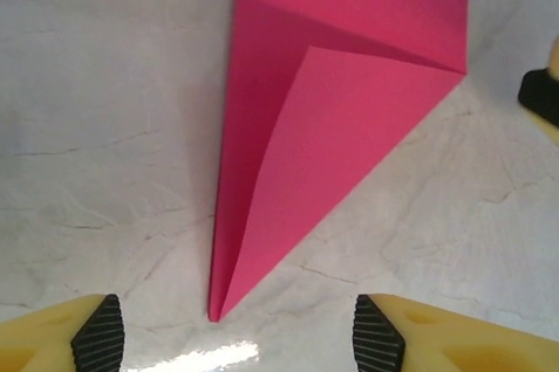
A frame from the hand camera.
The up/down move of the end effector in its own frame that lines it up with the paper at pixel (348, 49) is 25 millimeters up.
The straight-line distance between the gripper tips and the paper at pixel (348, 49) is 127 millimeters.
